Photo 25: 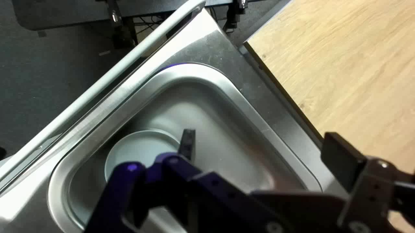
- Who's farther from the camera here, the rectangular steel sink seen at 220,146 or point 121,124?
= rectangular steel sink seen at 220,146
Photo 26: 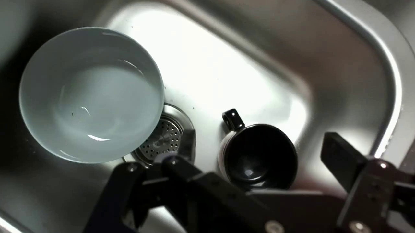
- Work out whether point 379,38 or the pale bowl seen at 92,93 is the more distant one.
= pale bowl seen at 92,93
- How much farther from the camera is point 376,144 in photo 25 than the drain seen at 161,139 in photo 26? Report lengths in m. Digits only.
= 0.178
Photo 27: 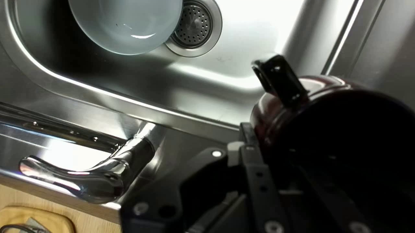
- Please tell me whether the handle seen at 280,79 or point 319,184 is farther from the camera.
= handle seen at 280,79
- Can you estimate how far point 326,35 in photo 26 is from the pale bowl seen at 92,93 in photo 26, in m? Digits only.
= 0.340
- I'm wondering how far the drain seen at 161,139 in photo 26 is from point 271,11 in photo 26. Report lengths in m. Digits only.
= 0.247
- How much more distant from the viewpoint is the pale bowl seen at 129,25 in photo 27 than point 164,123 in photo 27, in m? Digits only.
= 0.104
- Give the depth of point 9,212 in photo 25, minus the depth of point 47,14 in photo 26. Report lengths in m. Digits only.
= 0.133
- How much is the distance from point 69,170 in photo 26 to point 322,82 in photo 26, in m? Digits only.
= 0.414
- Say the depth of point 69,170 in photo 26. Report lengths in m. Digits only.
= 0.364
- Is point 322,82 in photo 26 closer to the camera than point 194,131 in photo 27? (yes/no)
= no
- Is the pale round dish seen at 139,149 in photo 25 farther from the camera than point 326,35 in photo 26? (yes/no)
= yes
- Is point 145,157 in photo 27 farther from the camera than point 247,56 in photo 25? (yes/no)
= no
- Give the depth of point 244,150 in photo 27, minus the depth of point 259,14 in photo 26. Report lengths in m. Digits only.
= -0.216
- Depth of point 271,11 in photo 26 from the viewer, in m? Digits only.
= 0.323
